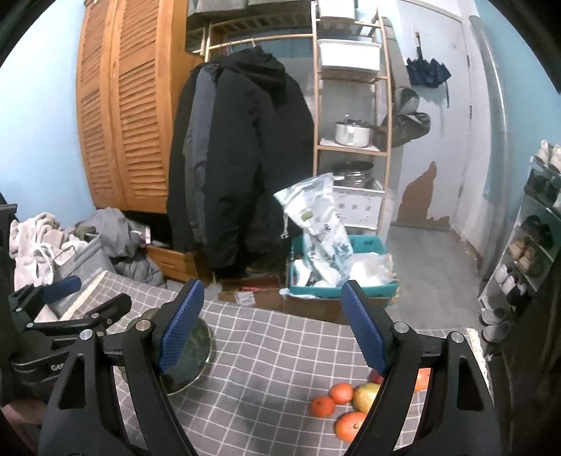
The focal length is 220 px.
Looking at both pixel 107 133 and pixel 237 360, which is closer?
pixel 237 360

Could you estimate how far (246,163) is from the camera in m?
0.635

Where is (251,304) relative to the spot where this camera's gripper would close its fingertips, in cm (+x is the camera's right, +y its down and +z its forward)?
(-8.4, 28.1, 72.1)

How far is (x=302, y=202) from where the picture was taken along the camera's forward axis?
0.628 metres

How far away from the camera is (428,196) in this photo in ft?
4.661

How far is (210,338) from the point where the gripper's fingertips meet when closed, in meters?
0.348

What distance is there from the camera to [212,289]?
3.481 feet

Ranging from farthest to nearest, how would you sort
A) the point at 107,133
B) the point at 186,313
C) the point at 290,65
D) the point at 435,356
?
1. the point at 290,65
2. the point at 107,133
3. the point at 186,313
4. the point at 435,356

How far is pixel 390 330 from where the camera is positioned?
2.70 inches

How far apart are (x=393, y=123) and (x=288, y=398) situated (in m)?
0.954

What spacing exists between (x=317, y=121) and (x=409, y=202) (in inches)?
48.74

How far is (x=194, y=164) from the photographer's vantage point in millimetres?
642

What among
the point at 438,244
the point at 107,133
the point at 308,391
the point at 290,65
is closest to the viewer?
the point at 308,391

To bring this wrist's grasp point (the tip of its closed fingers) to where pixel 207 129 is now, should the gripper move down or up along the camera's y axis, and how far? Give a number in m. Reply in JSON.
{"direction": "up", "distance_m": 0.345}

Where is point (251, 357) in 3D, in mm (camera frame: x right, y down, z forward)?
(-42, 266, 385)

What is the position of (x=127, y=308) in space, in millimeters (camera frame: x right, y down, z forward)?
(-124, 70, 147)

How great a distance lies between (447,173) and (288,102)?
1.448 m

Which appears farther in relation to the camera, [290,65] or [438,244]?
[438,244]

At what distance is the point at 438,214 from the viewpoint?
1.460 meters

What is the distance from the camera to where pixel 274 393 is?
12.73 inches

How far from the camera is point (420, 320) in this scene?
79.9 cm

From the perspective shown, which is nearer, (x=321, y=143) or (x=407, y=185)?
(x=321, y=143)

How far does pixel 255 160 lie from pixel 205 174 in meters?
0.164

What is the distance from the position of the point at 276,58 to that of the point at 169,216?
92.4 centimetres

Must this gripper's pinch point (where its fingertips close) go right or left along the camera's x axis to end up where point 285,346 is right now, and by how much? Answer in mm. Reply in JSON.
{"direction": "right", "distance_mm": 29}

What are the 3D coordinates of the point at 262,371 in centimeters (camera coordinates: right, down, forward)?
(-1.8, 28.6, 36.1)

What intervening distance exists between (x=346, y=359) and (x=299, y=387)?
12.0 centimetres
